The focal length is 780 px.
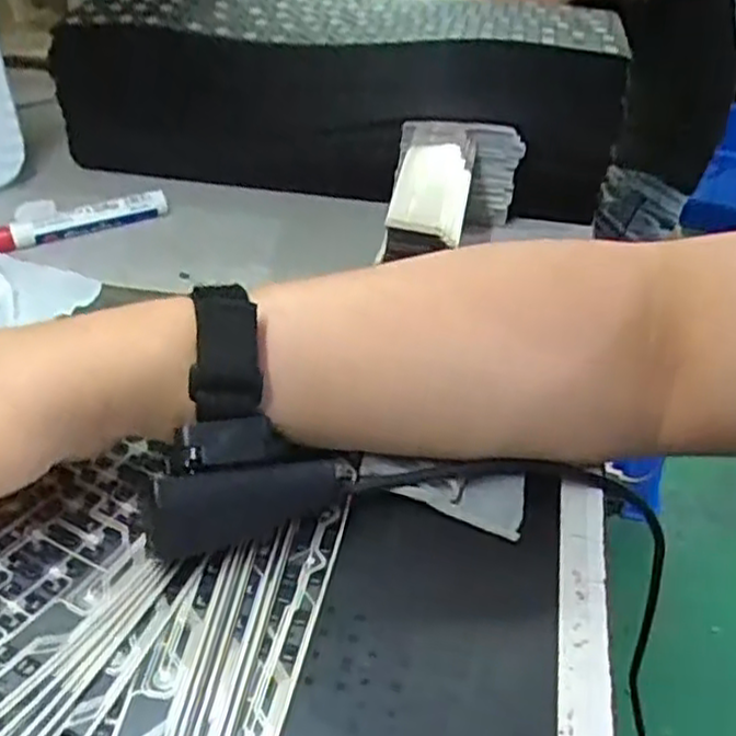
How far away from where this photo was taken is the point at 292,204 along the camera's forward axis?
1.813 feet

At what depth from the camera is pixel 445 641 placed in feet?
0.912

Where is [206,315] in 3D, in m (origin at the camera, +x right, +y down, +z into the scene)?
(-0.059, -0.019, 0.287)

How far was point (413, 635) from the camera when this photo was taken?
0.917ft

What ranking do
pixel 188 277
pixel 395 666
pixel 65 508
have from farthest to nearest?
pixel 188 277 > pixel 65 508 > pixel 395 666

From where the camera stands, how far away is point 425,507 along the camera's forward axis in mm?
322

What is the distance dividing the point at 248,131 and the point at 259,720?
442mm

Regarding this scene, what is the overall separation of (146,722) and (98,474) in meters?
0.114

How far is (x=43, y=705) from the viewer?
0.801ft

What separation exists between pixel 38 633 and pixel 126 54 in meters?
0.431

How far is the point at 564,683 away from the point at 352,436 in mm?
121

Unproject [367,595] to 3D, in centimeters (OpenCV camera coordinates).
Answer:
(0.0, 8.5, 29.1)

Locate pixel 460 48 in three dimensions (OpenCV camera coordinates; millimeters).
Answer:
(58, -199, 493)

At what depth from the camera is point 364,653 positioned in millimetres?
272

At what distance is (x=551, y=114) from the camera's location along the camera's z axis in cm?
58.9

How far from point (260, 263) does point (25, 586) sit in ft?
0.830

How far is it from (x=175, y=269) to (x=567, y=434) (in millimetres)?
275

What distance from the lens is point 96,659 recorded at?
260 millimetres

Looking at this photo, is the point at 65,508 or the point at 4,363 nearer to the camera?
the point at 4,363

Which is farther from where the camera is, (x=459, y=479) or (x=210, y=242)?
(x=210, y=242)

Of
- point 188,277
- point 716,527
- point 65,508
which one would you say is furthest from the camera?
point 716,527

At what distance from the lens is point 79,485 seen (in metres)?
0.323

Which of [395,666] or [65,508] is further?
[65,508]
